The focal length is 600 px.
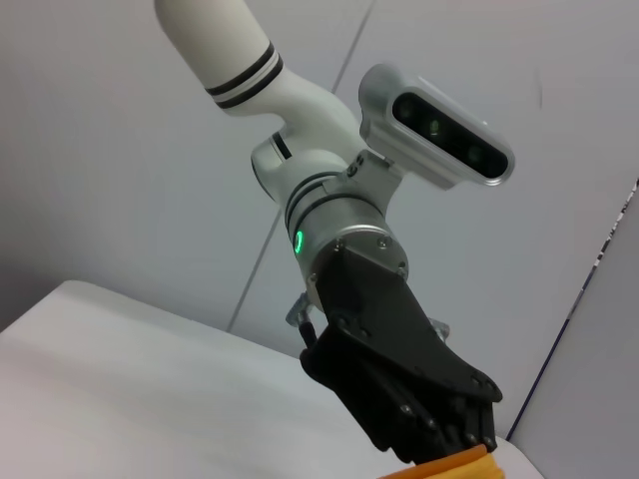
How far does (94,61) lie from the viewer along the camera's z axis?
2.256ft

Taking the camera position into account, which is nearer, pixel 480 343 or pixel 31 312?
pixel 31 312

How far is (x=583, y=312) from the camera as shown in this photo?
0.806 meters

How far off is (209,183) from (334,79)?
0.196 meters

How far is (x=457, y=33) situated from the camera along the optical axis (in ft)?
2.399

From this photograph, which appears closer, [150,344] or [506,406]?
[150,344]

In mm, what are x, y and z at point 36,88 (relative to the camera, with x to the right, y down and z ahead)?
(-326, -172, 688)

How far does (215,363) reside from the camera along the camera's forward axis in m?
0.682

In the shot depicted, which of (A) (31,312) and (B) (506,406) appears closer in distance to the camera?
(A) (31,312)

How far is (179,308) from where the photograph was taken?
0.764m

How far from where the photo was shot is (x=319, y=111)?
431 millimetres

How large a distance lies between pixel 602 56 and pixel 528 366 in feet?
1.364

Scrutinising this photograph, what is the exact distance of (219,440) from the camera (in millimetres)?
541

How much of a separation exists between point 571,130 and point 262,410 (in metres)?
0.516

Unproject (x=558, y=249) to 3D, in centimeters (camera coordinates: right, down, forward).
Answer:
(30.8, 1.2, 80.8)

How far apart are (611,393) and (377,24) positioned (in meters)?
0.514

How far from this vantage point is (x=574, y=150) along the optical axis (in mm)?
783

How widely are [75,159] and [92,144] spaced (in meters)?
0.027

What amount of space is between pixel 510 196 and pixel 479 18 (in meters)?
0.222

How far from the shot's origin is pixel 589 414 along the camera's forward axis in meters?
0.735

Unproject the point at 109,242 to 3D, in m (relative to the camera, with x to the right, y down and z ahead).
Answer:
(-0.262, 0.002, 0.735)
